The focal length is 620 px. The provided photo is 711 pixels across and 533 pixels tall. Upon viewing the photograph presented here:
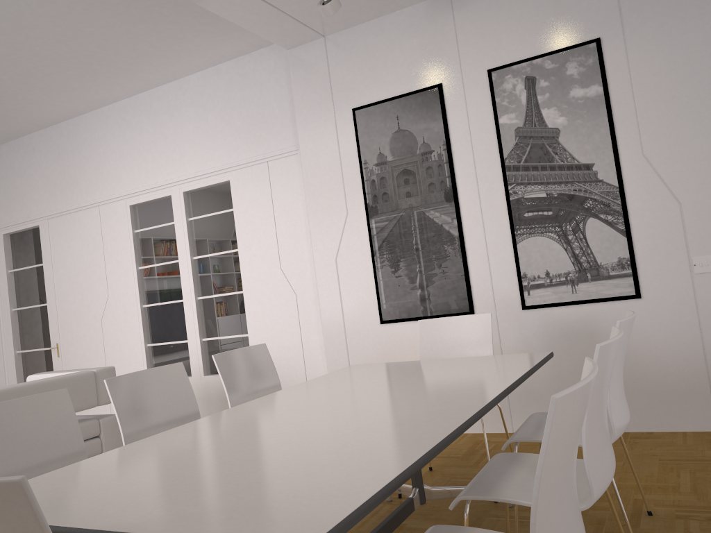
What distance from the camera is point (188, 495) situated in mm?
1515

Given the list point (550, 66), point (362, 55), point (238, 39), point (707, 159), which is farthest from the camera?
point (238, 39)

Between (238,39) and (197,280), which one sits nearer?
(238,39)

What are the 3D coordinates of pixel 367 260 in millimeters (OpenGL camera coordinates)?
(99, -57, -5015)

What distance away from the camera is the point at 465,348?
3714 mm

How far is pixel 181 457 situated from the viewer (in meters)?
1.93

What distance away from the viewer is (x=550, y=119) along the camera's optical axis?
431 centimetres

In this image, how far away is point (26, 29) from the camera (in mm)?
4760

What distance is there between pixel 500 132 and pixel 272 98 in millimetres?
2216

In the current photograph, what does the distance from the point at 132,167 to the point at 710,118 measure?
5.28 meters

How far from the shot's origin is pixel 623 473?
11.0ft

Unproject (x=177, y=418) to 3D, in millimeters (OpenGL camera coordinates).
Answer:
(-853, -788, -2948)

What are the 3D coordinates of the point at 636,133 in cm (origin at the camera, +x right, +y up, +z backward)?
(186, 80, -408)

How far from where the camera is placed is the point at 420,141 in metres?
4.77

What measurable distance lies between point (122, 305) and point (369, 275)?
10.0ft

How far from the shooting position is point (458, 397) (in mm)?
2316

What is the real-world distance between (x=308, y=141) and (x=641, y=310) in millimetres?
2915

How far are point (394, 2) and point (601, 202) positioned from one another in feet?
7.10

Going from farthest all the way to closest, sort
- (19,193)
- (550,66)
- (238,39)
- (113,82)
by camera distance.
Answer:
(19,193) > (113,82) > (238,39) > (550,66)

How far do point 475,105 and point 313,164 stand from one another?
4.78 ft

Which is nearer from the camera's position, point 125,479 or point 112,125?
point 125,479

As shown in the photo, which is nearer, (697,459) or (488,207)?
(697,459)

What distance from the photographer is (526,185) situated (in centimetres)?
440
